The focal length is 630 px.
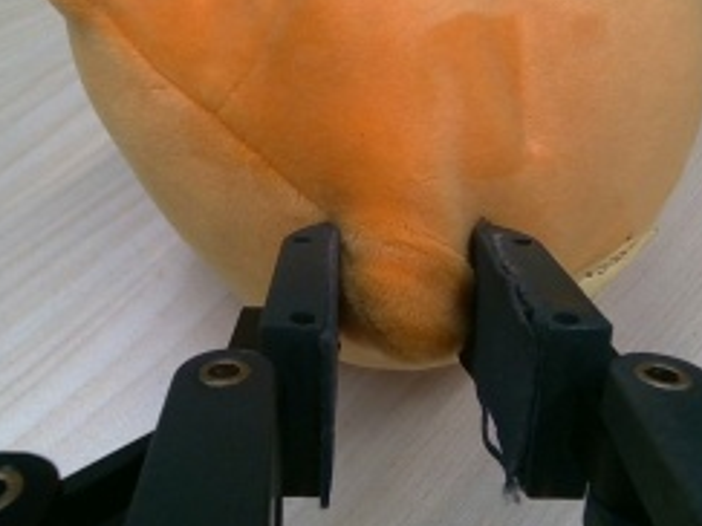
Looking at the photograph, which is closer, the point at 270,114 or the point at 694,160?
the point at 270,114

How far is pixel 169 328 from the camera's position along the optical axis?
174 mm

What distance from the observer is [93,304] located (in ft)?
0.585

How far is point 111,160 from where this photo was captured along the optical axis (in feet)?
0.683

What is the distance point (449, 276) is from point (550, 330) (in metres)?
0.025

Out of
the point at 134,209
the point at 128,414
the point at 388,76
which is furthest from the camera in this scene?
the point at 134,209

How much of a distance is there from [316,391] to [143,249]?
12.9 centimetres

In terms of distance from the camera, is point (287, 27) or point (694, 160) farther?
point (694, 160)

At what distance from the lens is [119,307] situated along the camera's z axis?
7.00 inches

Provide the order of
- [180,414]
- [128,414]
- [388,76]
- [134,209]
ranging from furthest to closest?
[134,209], [128,414], [388,76], [180,414]

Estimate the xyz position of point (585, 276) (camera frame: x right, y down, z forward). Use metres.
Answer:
(0.047, 0.003, 0.127)

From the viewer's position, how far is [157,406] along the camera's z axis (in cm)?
16.2

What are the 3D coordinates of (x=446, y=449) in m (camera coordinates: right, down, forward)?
(0.023, 0.046, 0.155)

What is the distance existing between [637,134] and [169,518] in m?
0.097

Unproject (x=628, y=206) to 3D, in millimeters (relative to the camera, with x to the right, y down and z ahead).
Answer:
(53, -11, 120)

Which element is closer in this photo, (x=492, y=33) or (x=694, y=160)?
(x=492, y=33)

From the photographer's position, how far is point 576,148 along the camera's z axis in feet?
0.333

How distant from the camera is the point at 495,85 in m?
0.094

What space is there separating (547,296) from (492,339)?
0.041 feet

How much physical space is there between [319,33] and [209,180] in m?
0.032

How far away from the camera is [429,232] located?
9.6 cm

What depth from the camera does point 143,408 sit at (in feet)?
0.530

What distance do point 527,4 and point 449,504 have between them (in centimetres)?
11.1
